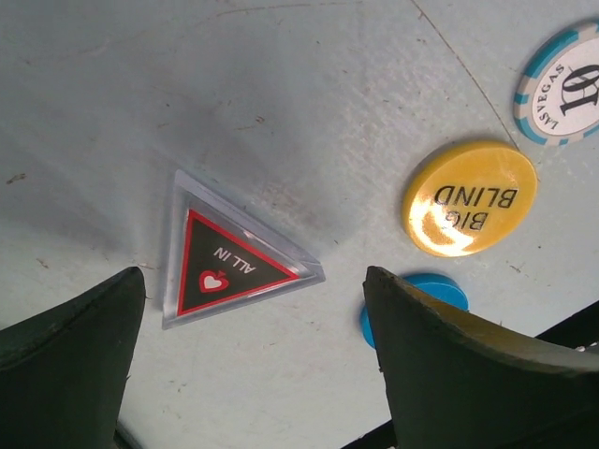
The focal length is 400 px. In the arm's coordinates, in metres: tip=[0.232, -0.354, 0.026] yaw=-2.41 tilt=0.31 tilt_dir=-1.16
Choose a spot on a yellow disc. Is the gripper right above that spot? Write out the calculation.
Yellow disc: at (472, 192)
Where the gripper would land: (252, 264)
Gap right in the image ≈ 0.082 m
Gap up in the image ≈ 0.026 m
Image right, in the arm's axes = (cos(yaw), sin(yaw)) = (cos(-2.41), sin(-2.41)) = (-0.744, -0.668)
Image up, in the arm's axes = (-sin(yaw), cos(yaw)) = (0.668, -0.744)
Move = gap right * image right + gap up * image up = 0.082 * (-0.744, -0.668) + 0.026 * (0.668, -0.744) = (-0.044, -0.074) m
Goal = tip + move = (0.232, -0.354) + (-0.044, -0.074) = (0.188, -0.428) m
Length of the move = sqrt((-0.044)^2 + (-0.074)^2) = 0.086 m
Lined up (within 0.02 m)? 0.086 >= 0.02, so no
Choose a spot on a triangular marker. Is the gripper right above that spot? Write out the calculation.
Triangular marker: at (237, 264)
Where the gripper would land: (252, 264)
Gap right in the image ≈ -0.006 m
Gap up in the image ≈ 0.001 m
Image right, in the arm's axes = (cos(yaw), sin(yaw)) = (cos(-2.41), sin(-2.41)) = (-0.744, -0.668)
Image up, in the arm's axes = (-sin(yaw), cos(yaw)) = (0.668, -0.744)
Move = gap right * image right + gap up * image up = -0.006 * (-0.744, -0.668) + 0.001 * (0.668, -0.744) = (0.005, 0.003) m
Goal = tip + move = (0.232, -0.354) + (0.005, 0.003) = (0.237, -0.351) m
Length of the move = sqrt(0.005^2 + 0.003^2) = 0.006 m
Lined up (within 0.02 m)? 0.006 < 0.02, so yes
